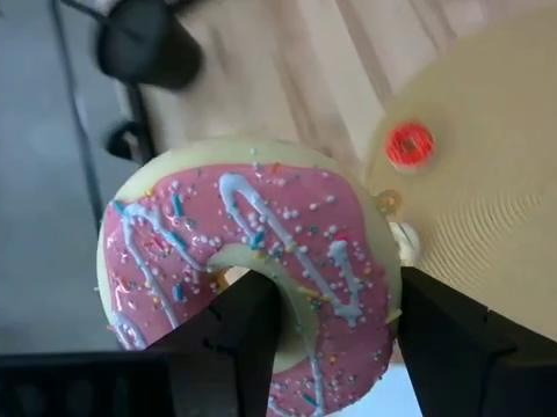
Comparing the spot at pixel [100, 357] and the pink-iced donut located at [325, 238], the smaller distance from the camera belongs to the spot at pixel [100, 357].
Taking depth into account, the spot at pixel [446, 248] and the pink-iced donut located at [325, 238] are 33 centimetres apart.
The spot at pixel [67, 110] lies at roughly 212 centimetres from the camera.
The z-distance from the camera to the spot at pixel [311, 228] is 8 centimetres.
From the camera's viewpoint, the farther of the spot at pixel [446, 248] and the spot at pixel [7, 228] is the spot at pixel [7, 228].
The distance from the camera to the spot at pixel [274, 221] is 8 centimetres.
